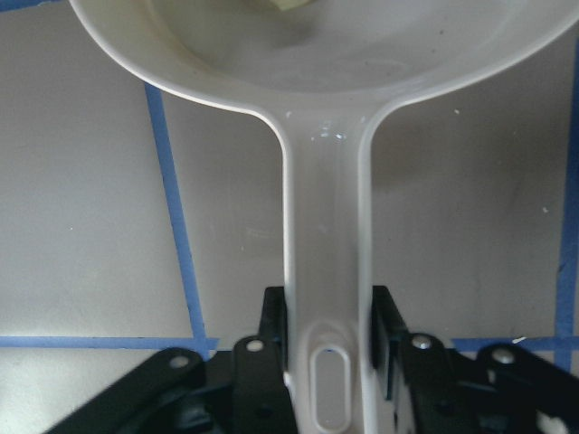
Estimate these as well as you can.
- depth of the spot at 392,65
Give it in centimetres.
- It's about 20.1 cm away.
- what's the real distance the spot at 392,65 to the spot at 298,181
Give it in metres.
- Roughly 0.087 m in a straight line.
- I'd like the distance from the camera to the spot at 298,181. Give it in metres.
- About 0.155 m.
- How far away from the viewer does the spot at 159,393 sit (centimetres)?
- Maybe 9.2 cm.
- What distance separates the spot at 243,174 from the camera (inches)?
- Approximately 10.4 in.
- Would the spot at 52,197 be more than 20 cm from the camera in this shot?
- Yep
